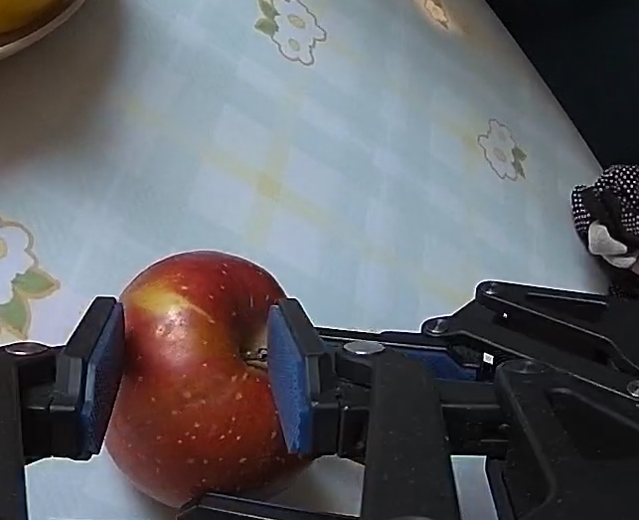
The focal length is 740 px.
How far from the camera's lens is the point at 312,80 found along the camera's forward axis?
1.104 feet

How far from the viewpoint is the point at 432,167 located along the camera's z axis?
36.5 cm

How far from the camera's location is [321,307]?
0.28m

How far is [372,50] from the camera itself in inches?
14.99

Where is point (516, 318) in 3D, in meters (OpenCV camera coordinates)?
(0.061, 0.019, 0.225)

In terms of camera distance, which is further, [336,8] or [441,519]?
[336,8]

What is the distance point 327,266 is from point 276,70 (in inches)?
3.77

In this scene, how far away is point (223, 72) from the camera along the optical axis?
300mm

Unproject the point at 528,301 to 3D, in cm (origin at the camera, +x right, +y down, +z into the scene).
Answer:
(6.6, 1.4, 22.8)

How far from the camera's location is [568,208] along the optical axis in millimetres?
444

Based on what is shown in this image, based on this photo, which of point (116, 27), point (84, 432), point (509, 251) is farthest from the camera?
point (509, 251)

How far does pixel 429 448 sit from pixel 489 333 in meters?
0.14

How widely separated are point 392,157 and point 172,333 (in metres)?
0.21

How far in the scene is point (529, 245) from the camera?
1.284 ft

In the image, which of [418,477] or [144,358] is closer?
[418,477]

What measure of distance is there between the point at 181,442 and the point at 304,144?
0.18m

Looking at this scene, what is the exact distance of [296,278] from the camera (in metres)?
0.28

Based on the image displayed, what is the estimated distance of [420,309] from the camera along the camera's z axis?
31.1 centimetres

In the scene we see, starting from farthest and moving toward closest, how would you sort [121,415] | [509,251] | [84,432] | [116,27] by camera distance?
[509,251], [116,27], [121,415], [84,432]

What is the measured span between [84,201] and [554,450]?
0.608 feet

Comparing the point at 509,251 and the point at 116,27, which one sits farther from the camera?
the point at 509,251

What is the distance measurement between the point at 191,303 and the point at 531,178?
0.31 m

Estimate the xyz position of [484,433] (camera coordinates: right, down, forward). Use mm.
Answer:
(24, 25, 104)
